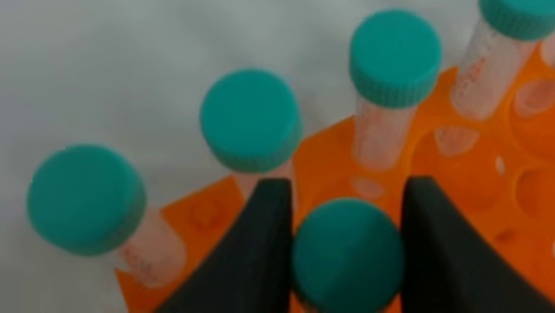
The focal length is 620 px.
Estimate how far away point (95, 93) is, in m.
0.254
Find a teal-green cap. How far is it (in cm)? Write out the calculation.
Pixel: (353, 262)
Endpoints: (292, 255), (403, 255)
Size in the image = 403 - 292 = 111 px
Actual size: about 1.8 cm
Distance = focal length * actual size / size in the image = 620 * 1.8 / 111 = 10.1 cm
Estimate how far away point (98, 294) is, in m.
0.217
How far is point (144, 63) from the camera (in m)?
0.261
